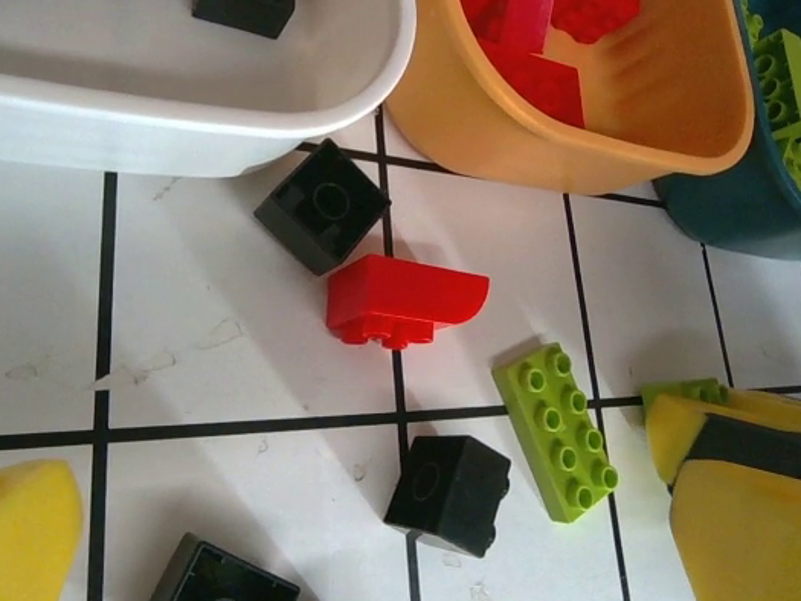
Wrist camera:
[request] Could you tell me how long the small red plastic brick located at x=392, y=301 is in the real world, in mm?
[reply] 51 mm
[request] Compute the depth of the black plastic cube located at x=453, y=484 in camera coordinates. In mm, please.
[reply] 184 mm
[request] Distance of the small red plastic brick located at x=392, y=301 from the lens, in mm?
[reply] 189 mm
